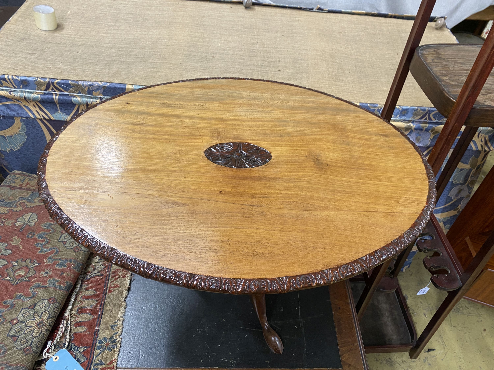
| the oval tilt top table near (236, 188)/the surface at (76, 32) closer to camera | the oval tilt top table near (236, 188) |
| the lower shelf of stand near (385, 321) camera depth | 1.61 meters |
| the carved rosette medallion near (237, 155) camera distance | 1.14 meters |
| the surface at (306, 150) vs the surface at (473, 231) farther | the surface at (473, 231) |
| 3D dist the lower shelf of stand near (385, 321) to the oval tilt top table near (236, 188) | 0.83 meters |
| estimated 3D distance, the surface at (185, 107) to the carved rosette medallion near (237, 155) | 0.22 meters |
